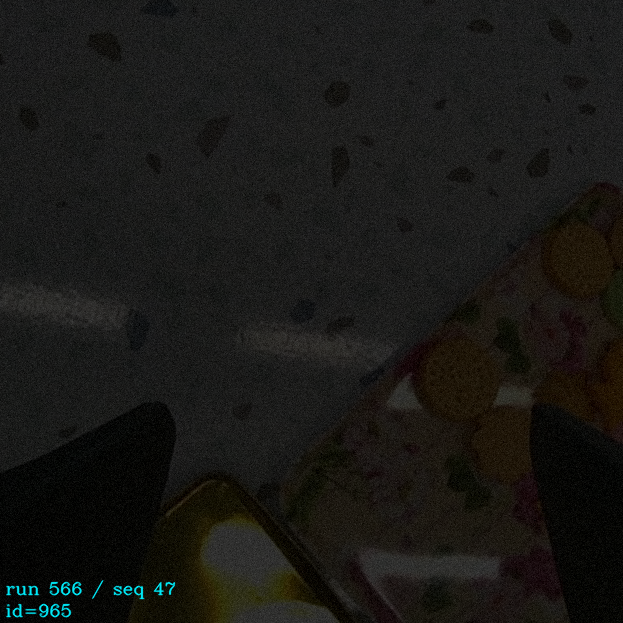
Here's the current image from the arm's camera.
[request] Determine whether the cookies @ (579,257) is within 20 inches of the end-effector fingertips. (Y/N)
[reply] Y
